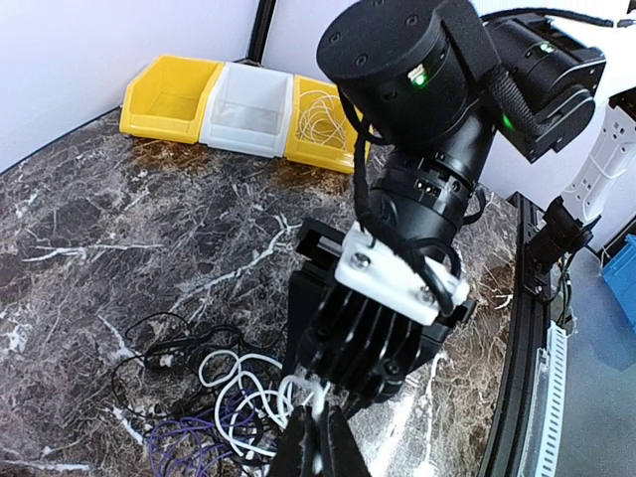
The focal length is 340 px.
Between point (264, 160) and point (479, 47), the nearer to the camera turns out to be point (479, 47).
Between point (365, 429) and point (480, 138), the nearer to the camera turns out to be point (480, 138).
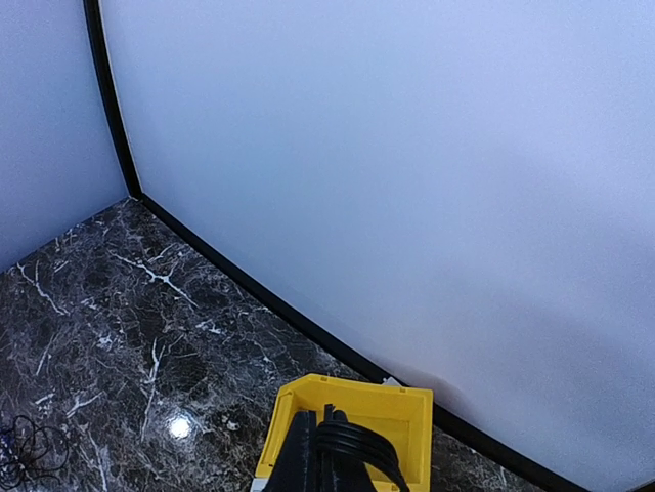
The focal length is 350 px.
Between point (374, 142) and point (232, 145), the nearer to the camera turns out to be point (374, 142).
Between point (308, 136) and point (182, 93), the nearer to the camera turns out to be point (308, 136).
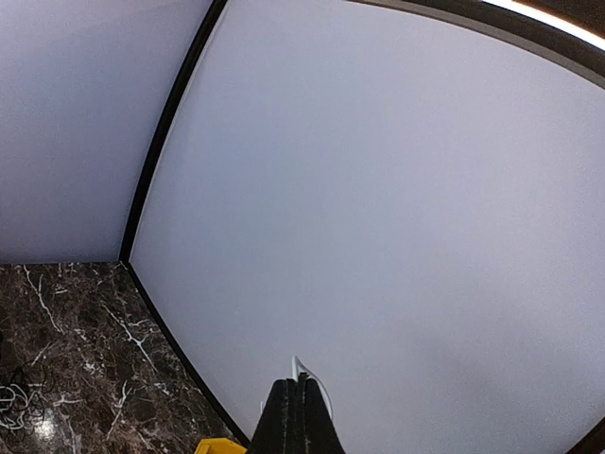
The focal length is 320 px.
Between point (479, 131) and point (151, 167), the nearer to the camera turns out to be point (479, 131).
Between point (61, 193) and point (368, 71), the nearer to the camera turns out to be point (368, 71).
